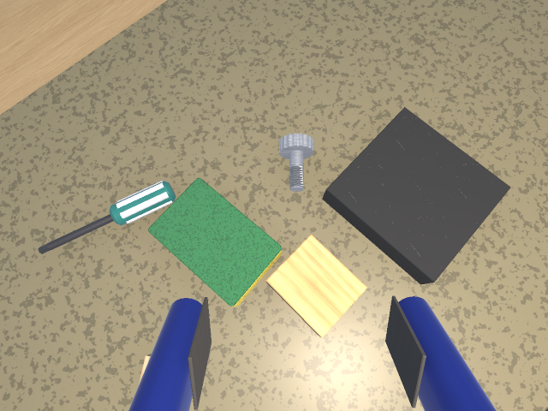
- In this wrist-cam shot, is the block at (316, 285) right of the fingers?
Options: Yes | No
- Yes
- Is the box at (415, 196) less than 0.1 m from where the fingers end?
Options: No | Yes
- No
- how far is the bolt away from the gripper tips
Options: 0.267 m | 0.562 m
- 0.267 m
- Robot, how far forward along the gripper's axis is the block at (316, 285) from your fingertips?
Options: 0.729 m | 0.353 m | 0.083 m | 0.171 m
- 0.171 m
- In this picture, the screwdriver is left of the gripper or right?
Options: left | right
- left
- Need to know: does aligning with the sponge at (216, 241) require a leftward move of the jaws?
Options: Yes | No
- Yes
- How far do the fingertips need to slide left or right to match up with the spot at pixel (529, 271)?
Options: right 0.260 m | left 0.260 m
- right 0.260 m
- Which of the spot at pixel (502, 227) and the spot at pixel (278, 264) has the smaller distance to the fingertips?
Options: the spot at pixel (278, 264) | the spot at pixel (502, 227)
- the spot at pixel (278, 264)
